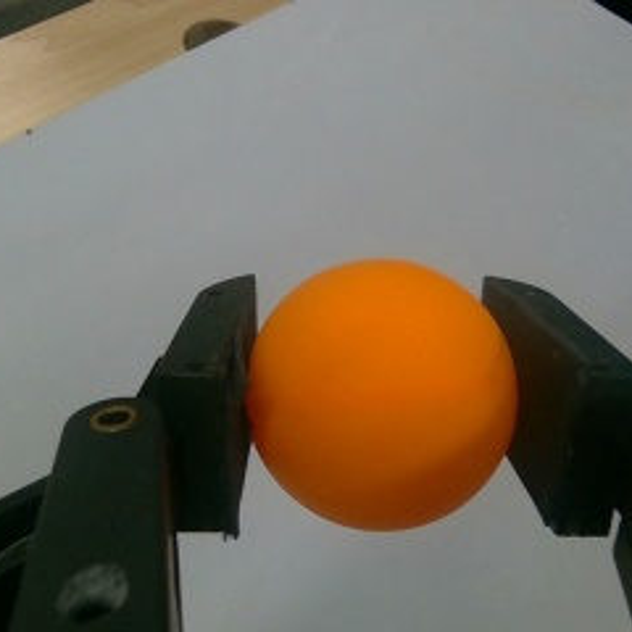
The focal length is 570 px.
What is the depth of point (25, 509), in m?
0.069
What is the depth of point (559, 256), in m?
0.309
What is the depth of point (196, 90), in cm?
33.7
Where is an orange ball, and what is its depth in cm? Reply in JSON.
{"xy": [383, 396], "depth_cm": 7.9}
